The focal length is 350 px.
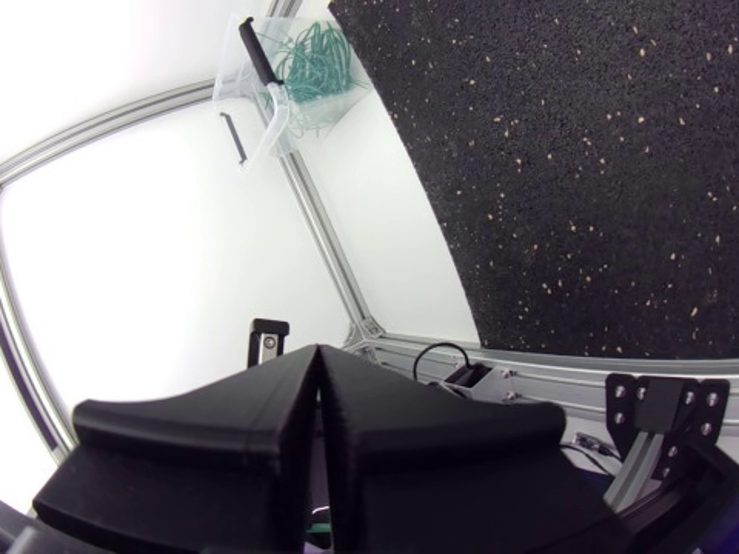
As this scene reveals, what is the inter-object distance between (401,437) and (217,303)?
0.737 m

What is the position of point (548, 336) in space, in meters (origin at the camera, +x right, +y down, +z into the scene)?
(0.230, 0.076, 0.401)

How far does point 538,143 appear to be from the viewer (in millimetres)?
308

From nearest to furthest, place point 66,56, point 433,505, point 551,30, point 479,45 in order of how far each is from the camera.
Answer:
point 433,505 < point 551,30 < point 479,45 < point 66,56

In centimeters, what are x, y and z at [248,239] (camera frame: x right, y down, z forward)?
(-26.6, -8.3, 73.9)

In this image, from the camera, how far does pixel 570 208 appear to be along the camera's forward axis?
311 mm

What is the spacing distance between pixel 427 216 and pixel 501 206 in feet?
0.490

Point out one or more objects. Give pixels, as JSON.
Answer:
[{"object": "transparent bin", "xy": [291, 77]}]

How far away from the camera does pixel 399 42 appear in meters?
0.376

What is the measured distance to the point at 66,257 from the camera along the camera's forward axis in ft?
1.745

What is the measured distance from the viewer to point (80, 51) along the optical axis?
0.335 metres

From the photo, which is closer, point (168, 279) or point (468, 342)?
point (468, 342)

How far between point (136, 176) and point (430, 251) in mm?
629

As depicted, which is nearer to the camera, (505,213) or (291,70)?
(505,213)

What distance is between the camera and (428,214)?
0.514 metres

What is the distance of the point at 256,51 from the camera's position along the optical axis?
1.139 ft

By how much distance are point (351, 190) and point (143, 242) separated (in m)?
0.451

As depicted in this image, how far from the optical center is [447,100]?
37.2cm
